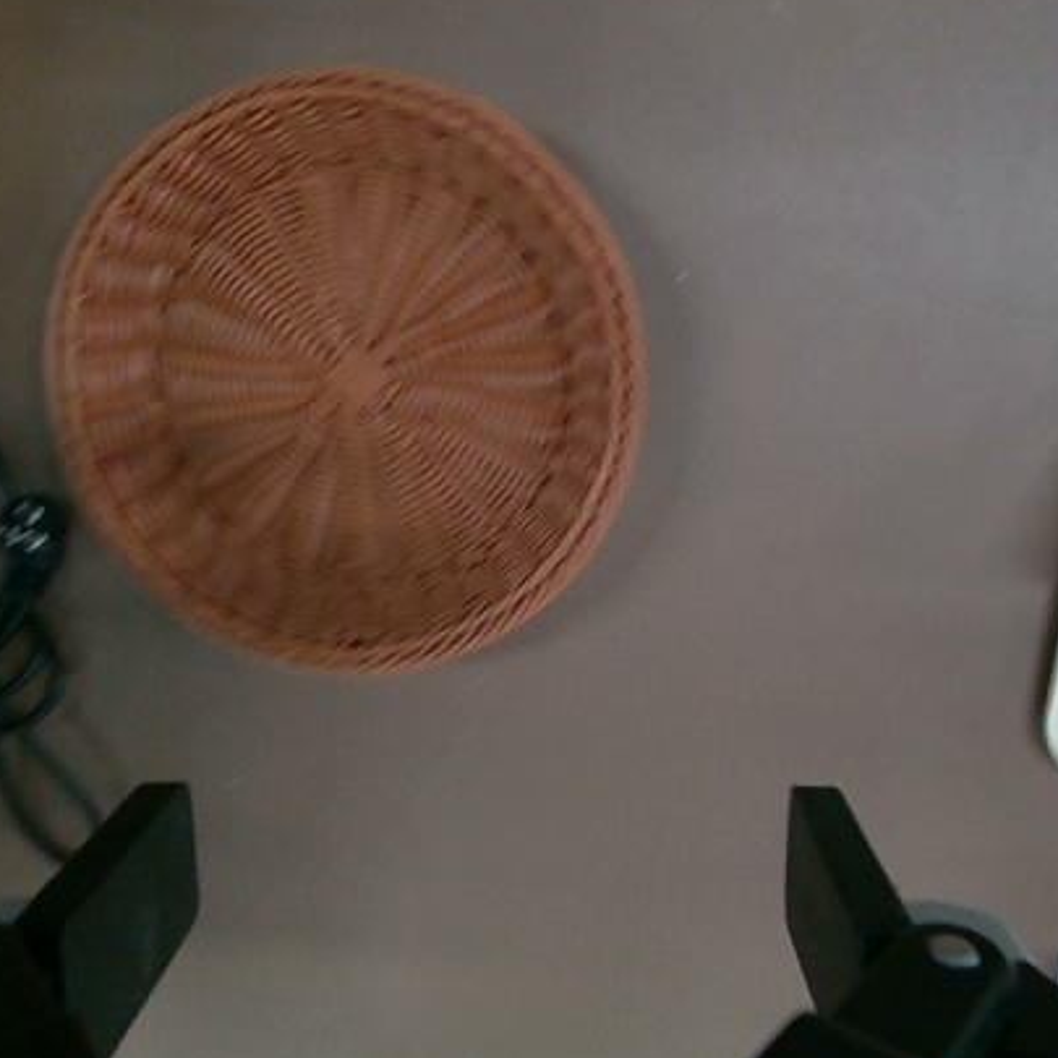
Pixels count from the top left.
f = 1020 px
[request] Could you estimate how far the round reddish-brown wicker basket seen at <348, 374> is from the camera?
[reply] 21.0 in
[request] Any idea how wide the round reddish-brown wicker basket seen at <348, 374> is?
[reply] 11.4 in
